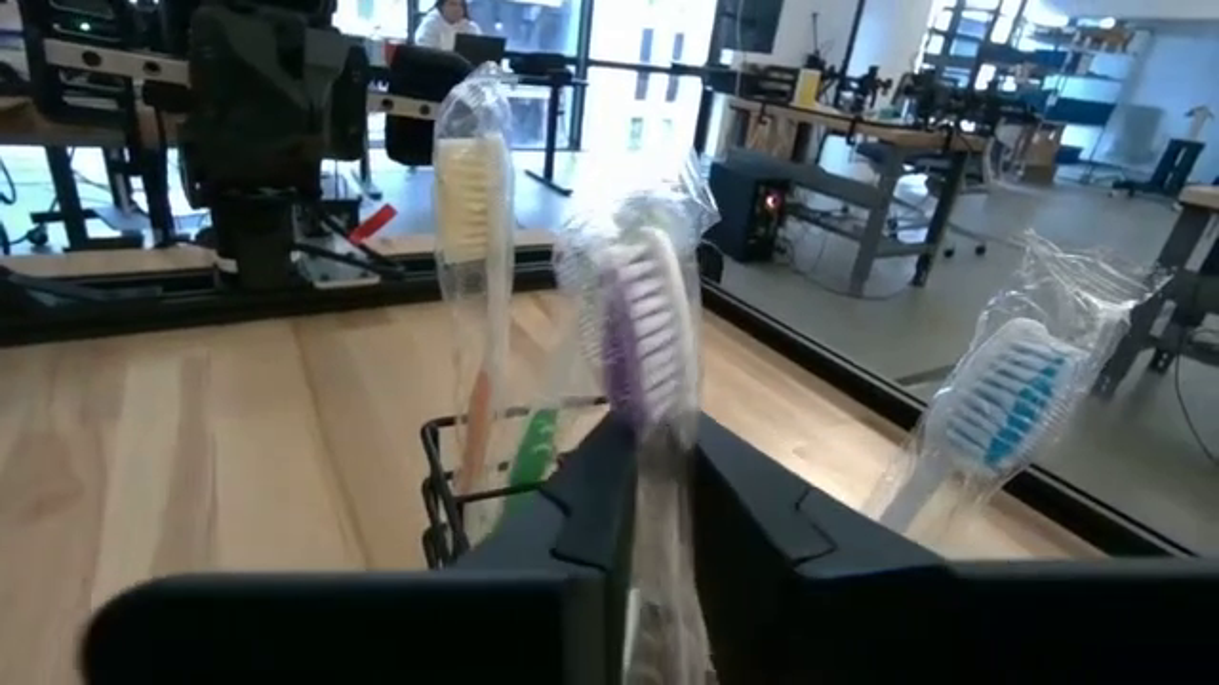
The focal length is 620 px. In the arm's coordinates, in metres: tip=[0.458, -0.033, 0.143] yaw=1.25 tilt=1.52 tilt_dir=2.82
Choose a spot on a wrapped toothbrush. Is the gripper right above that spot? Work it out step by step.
Wrapped toothbrush: at (644, 362)
Going straight down, the gripper lands at: (666, 441)
Gap right in the image ≈ -0.005 m
Gap up in the image ≈ -0.004 m
Image right, in the arm's axes = (cos(yaw), sin(yaw)) = (cos(1.25), sin(1.25)) = (0.315, 0.949)
Image up, in the arm's axes = (-sin(yaw), cos(yaw)) = (-0.949, 0.315)
Move = gap right × image right + gap up × image up = -0.005 × (0.315, 0.949) + (-0.004) × (-0.949, 0.315) = (0.002, -0.006) m
Goal = tip + move = (0.458, -0.033) + (0.002, -0.006) = (0.460, -0.039) m
Length of the move = √(0.002² + (-0.006)²) = 0.006 m
Lined up (within 0.02 m)? 0.006 < 0.02, so yes
